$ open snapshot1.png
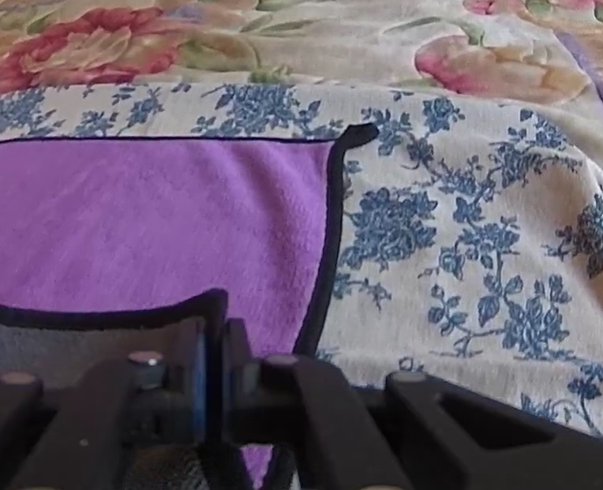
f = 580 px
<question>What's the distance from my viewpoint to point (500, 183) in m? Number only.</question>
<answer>0.323</answer>
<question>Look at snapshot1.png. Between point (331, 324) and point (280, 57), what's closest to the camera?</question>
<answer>point (331, 324)</answer>
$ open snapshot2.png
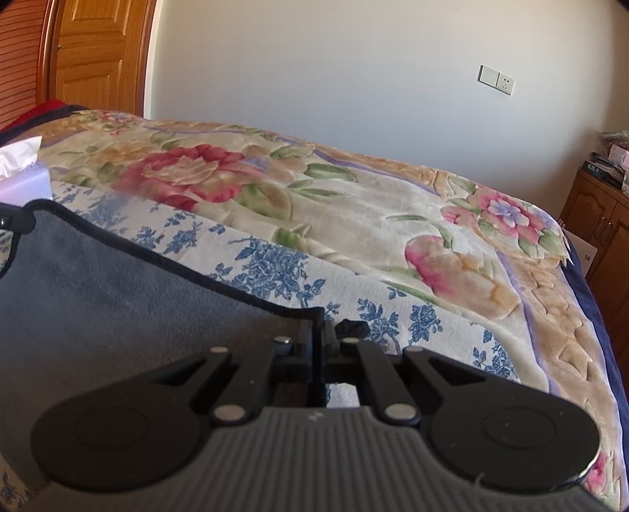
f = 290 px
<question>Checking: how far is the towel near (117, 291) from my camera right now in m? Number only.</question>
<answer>0.166</answer>
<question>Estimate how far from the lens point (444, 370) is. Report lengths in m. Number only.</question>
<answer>0.074</answer>
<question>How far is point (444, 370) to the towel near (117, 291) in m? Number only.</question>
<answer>0.196</answer>
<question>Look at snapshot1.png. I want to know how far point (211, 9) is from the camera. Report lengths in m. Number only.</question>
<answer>0.676</answer>
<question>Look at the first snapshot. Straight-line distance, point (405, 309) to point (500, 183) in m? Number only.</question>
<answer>0.116</answer>
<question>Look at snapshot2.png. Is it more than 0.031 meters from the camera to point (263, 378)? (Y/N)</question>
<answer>Y</answer>
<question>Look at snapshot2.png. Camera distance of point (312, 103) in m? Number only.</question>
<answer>1.236</answer>
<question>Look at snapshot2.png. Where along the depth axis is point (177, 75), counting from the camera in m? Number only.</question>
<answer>1.308</answer>
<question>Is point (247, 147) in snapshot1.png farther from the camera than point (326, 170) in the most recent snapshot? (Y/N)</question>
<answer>N</answer>
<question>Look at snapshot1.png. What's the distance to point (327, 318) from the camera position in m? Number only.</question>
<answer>0.251</answer>
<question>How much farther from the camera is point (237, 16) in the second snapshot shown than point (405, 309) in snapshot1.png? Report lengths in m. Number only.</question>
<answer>0.805</answer>
